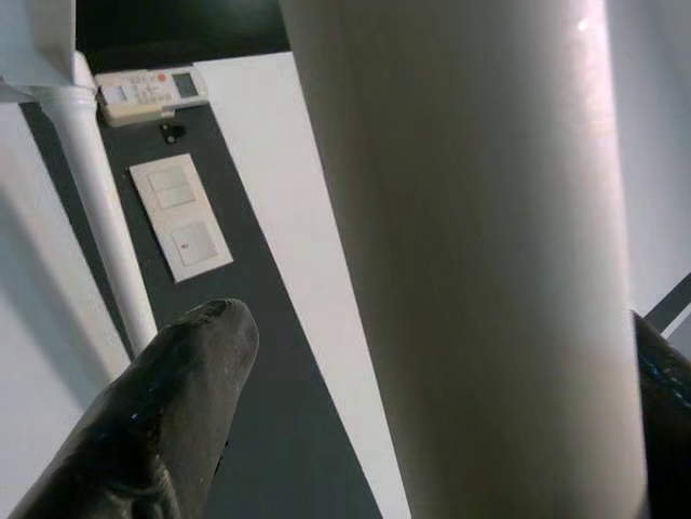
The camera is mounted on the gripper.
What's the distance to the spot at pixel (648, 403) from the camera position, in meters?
About 0.062 meters.

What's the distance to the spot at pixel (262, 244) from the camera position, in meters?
About 0.593 meters.

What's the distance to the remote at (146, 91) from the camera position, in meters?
About 0.562 meters.

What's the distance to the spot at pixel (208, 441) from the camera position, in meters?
About 0.075 meters.

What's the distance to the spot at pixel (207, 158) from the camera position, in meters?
About 0.583 meters.

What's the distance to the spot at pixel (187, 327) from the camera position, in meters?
About 0.077 meters.

